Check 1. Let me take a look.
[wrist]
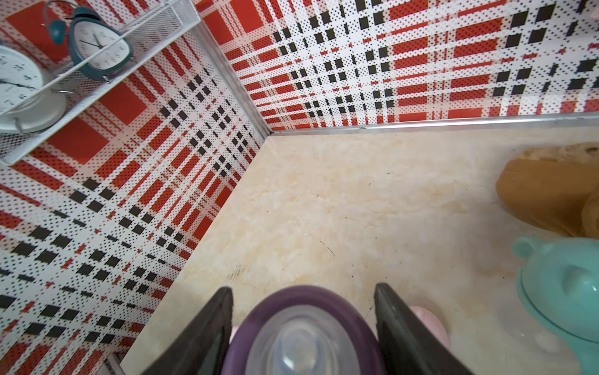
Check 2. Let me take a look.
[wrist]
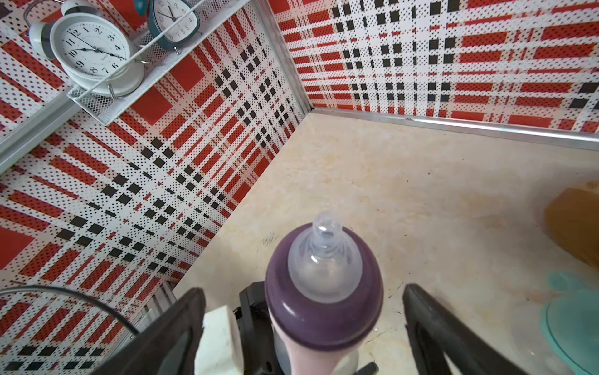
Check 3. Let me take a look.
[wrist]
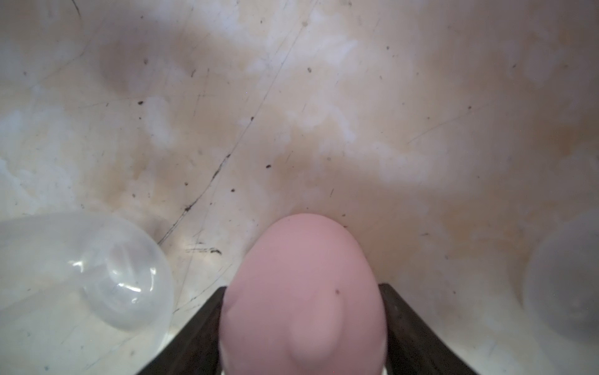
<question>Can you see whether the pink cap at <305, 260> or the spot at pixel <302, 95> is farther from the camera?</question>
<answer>spot at pixel <302, 95></answer>
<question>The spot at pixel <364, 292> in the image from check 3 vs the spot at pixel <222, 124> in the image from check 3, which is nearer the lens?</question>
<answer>spot at pixel <364, 292> in the image from check 3</answer>
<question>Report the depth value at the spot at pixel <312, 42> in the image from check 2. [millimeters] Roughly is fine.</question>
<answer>617</answer>
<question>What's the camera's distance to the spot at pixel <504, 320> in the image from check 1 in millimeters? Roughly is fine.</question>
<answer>279</answer>
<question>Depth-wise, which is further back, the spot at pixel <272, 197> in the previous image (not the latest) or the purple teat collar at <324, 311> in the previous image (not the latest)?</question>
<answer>spot at pixel <272, 197> in the previous image (not the latest)</answer>
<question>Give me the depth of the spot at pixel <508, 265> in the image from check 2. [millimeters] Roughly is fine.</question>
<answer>344</answer>
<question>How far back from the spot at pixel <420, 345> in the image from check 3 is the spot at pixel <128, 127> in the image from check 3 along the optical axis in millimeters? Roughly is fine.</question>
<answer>45</answer>
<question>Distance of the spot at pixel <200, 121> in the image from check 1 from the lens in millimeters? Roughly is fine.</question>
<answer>634</answer>
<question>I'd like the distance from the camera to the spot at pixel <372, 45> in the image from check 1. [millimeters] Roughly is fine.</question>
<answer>476</answer>
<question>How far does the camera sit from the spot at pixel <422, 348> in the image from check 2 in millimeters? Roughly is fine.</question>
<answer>83</answer>
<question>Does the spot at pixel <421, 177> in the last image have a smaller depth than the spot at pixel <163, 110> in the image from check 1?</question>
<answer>yes</answer>
